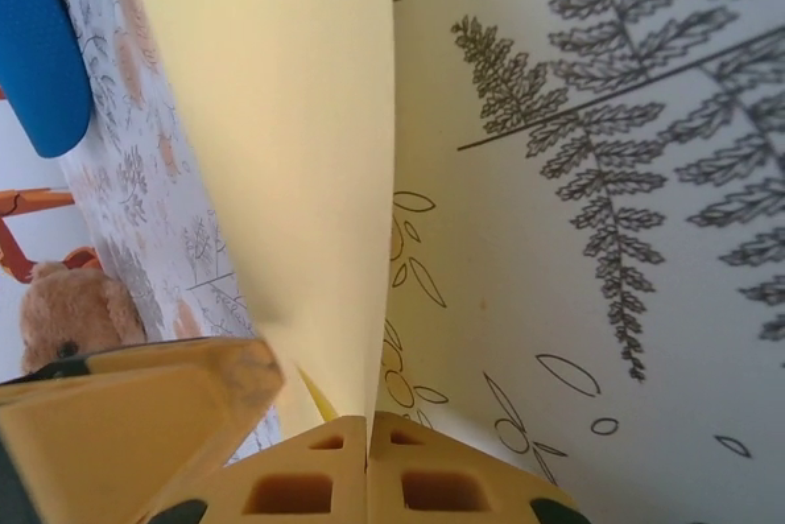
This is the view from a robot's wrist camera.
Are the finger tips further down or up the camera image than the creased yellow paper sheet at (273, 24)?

Down

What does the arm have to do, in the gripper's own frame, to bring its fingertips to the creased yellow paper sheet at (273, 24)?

Left 0.018 m, up 0.067 m and forward 0.039 m

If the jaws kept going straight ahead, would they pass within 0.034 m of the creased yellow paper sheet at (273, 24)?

No

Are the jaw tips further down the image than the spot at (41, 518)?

No

